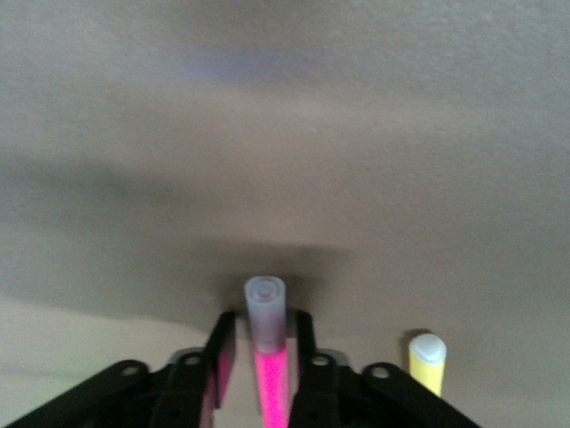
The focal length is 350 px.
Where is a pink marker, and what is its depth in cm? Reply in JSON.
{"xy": [264, 290], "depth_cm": 13.6}
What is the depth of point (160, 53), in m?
0.09
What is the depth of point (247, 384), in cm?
19.0
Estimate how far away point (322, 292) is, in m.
0.14
